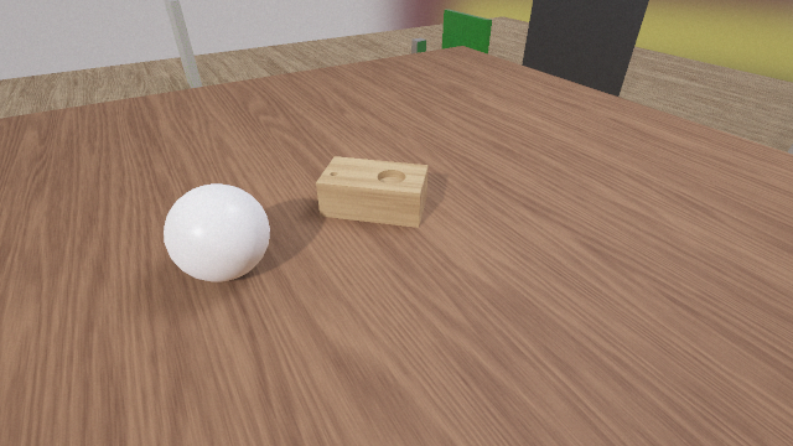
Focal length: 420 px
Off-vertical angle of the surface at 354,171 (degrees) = 90
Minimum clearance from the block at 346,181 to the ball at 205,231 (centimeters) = 4.7
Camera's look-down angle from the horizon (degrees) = 36
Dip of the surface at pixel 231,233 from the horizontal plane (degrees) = 61
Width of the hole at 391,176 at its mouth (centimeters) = 2.0
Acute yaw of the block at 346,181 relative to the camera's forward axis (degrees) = 79
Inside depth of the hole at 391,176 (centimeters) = 0.6
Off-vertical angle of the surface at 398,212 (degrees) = 0
